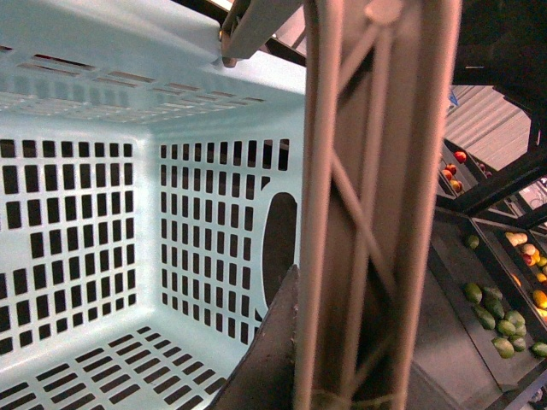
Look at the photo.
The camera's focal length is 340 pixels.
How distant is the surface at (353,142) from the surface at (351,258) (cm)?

2.3 centimetres

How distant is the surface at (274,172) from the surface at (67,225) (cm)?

19.0 centimetres

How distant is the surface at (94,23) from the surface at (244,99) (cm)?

12.1 centimetres

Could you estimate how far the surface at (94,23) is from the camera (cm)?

11.1 centimetres

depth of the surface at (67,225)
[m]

0.298 metres

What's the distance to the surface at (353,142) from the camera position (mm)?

67 millimetres

